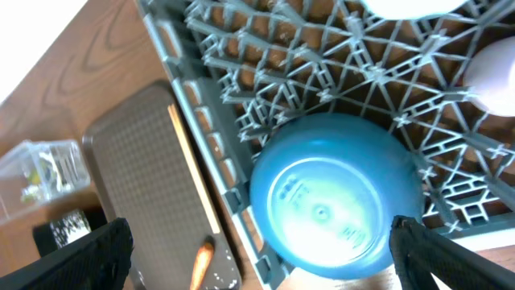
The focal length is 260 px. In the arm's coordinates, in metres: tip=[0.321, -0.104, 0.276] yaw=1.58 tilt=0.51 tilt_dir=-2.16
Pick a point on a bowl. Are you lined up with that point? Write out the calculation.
Bowl: at (335, 180)
Where the gripper would land: (332, 155)
Error right in the image ≈ 0.003 m
Error up in the image ≈ -0.026 m
Image right, in the arm's axes = (cos(yaw), sin(yaw)) = (cos(1.58), sin(1.58)) = (-0.009, 1.000)
Image up, in the arm's axes = (-sin(yaw), cos(yaw)) = (-1.000, -0.009)
Move = error right × image right + error up × image up = 0.003 × (-0.009, 1.000) + (-0.026) × (-1.000, -0.009) = (0.026, 0.003) m
Target = tip + move = (0.321, -0.104) + (0.026, 0.003) = (0.347, -0.101) m
Length of the move = √(0.026² + 0.003²) = 0.026 m
Lined up (within 0.02 m)? 0.026 ≥ 0.02, so no
